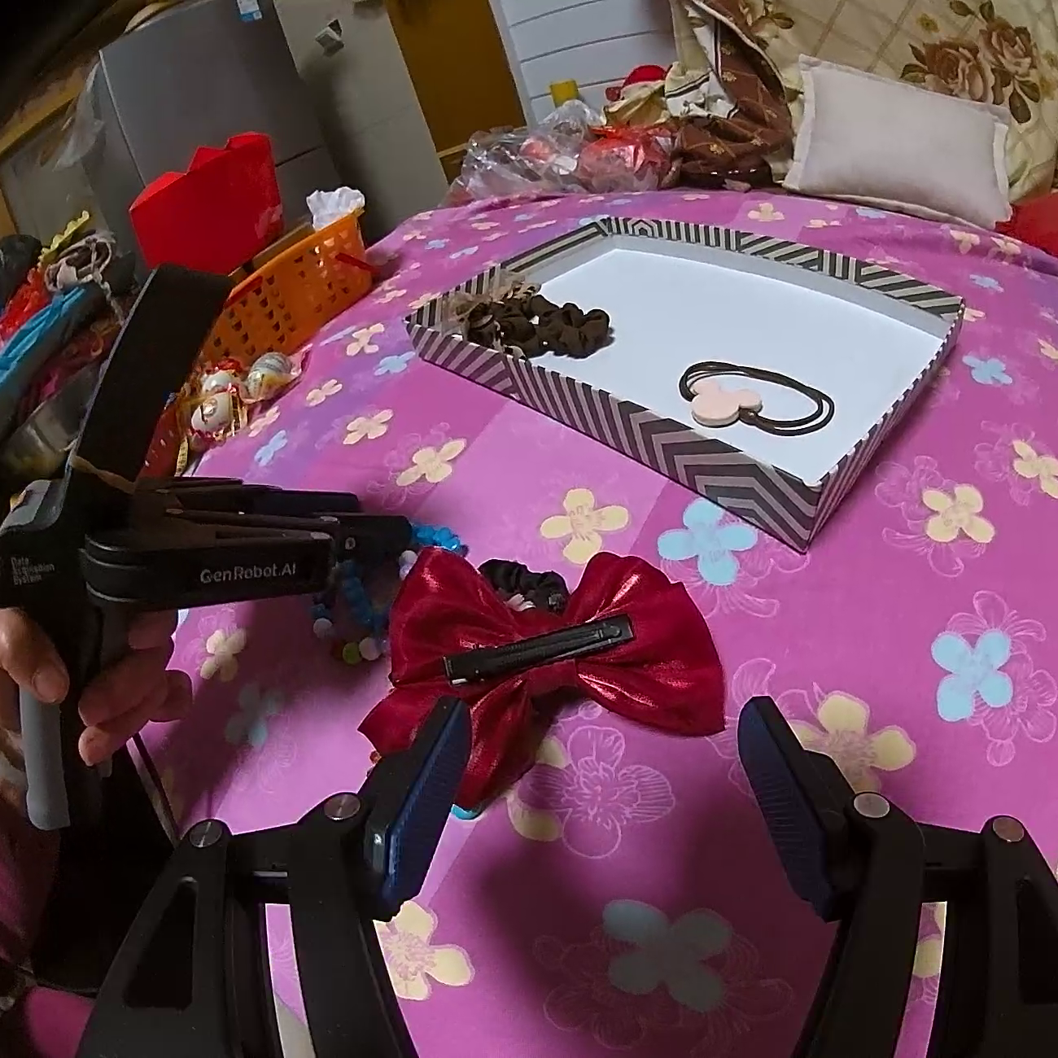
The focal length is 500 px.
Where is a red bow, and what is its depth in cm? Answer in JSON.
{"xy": [662, 677], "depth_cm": 14.8}
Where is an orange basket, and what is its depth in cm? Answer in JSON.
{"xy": [300, 288], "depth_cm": 45.4}
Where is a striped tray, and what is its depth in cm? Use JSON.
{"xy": [762, 494], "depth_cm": 17.5}
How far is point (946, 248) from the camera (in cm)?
33.1
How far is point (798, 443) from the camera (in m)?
0.216
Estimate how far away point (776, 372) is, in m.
0.246
